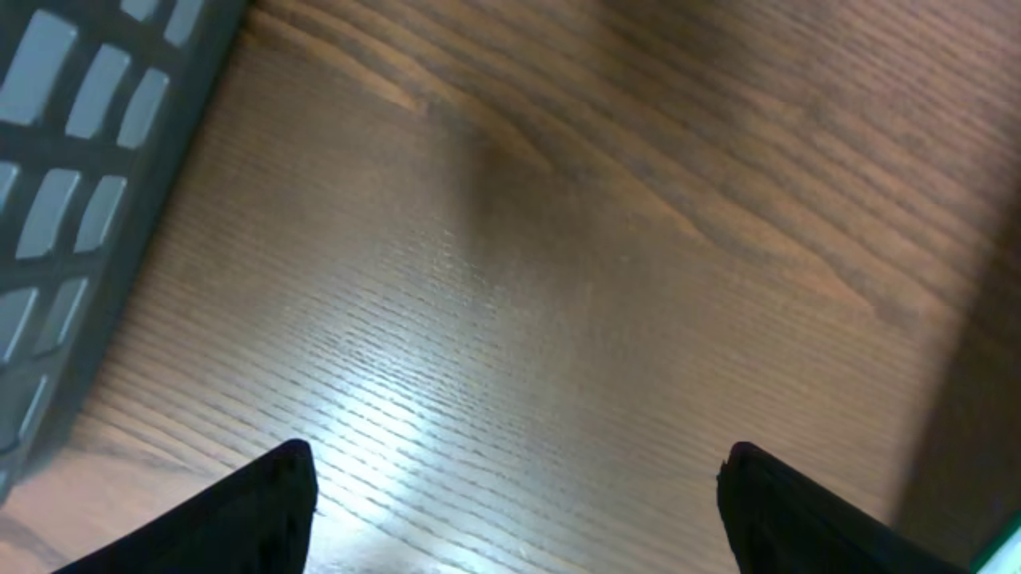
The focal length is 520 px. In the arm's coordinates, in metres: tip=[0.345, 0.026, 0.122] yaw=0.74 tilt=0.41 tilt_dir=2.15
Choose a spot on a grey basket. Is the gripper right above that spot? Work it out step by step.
Grey basket: at (112, 62)
Where the gripper would land: (490, 347)
Gap right in the picture ≈ -0.106 m
Gap up in the picture ≈ 0.090 m
Picture right, in the arm's axes = (cos(yaw), sin(yaw)) = (cos(0.74), sin(0.74)) = (0.738, 0.674)
Picture up, in the arm's axes = (-sin(yaw), cos(yaw)) = (-0.674, 0.738)
Move = gap right × picture right + gap up × picture up = -0.106 × (0.738, 0.674) + 0.090 × (-0.674, 0.738) = (-0.139, -0.005) m
Goal = tip + move = (0.345, 0.026) + (-0.139, -0.005) = (0.206, 0.021) m
Distance to move = √((-0.139)² + (-0.005)²) = 0.139 m
Lined up (within 0.02 m)? 0.139 ≥ 0.02, so no
